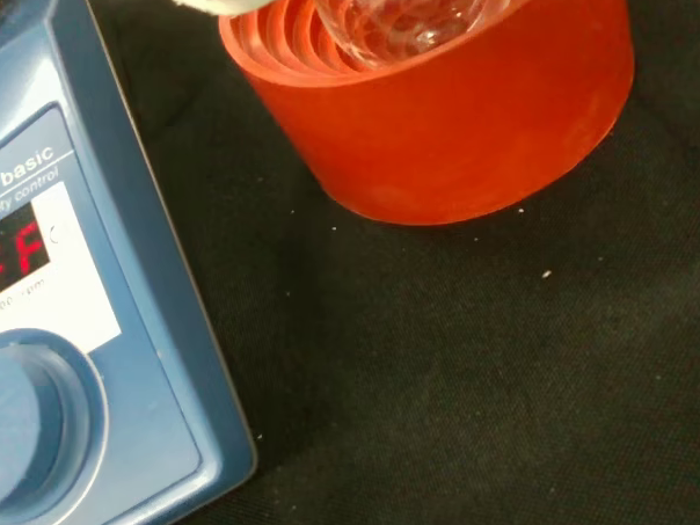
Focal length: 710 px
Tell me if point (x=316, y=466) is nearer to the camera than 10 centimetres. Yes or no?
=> No
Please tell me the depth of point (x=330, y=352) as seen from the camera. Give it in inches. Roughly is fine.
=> 7 inches
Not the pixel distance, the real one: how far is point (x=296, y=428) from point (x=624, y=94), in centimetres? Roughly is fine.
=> 11 centimetres
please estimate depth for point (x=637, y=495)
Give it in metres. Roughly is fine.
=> 0.13 metres
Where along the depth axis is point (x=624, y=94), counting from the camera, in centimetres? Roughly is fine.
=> 17 centimetres
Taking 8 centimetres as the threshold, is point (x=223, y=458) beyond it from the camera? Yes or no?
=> Yes
